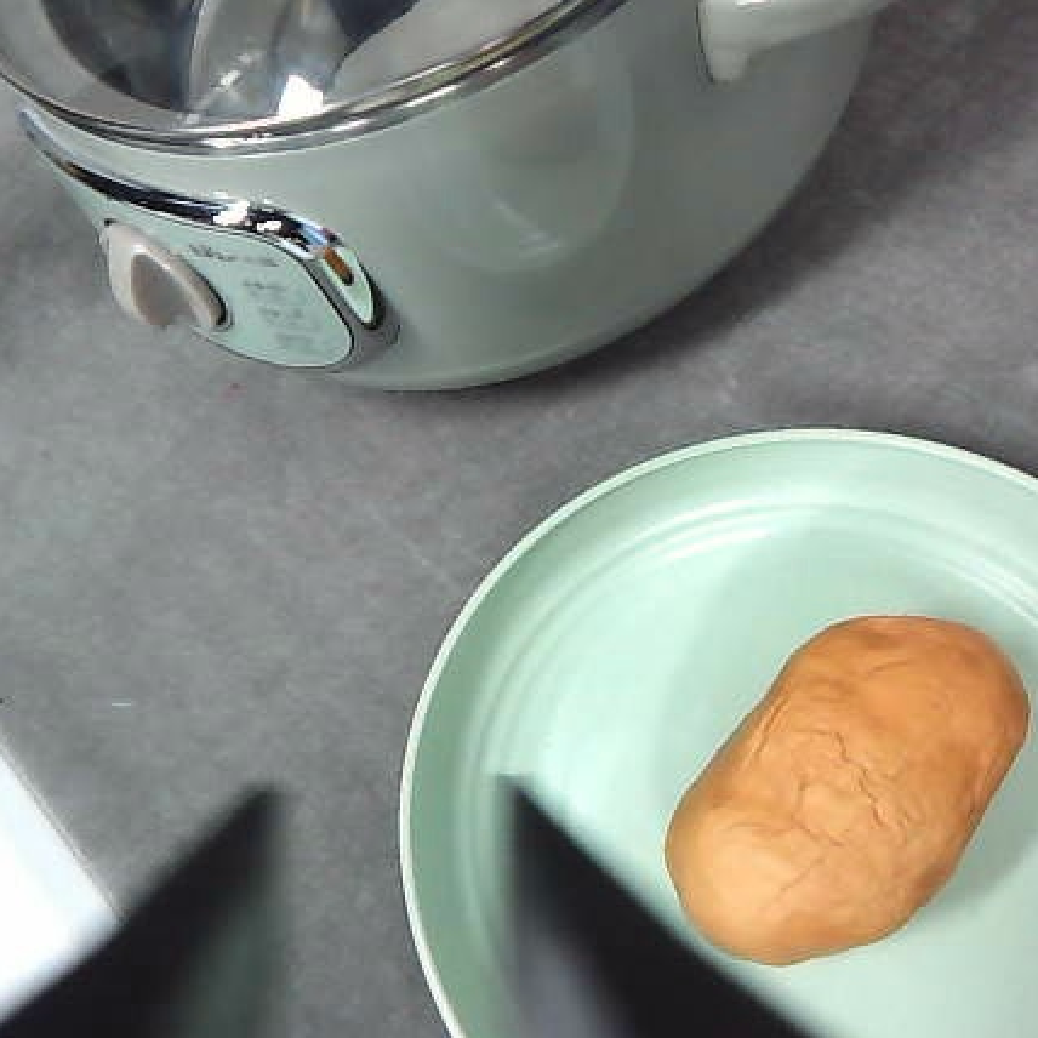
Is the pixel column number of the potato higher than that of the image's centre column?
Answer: yes
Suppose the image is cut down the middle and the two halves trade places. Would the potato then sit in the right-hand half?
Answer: no
